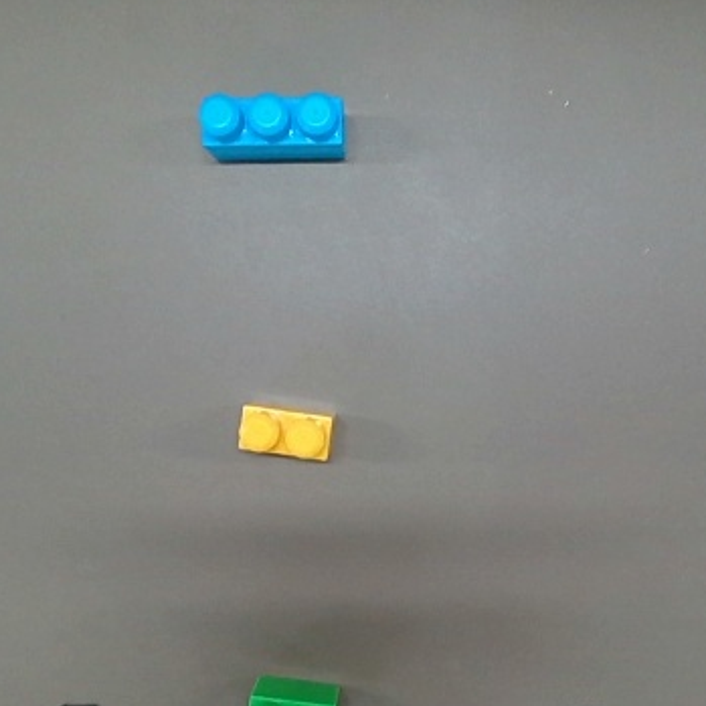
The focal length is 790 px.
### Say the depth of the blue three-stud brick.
Around 51.8 centimetres.

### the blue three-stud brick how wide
Around 4.4 centimetres.

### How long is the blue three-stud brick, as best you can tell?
Around 9.5 centimetres.

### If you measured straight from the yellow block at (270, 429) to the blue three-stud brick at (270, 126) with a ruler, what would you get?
Around 20.2 centimetres.

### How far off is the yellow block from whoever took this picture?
Around 53.6 centimetres.

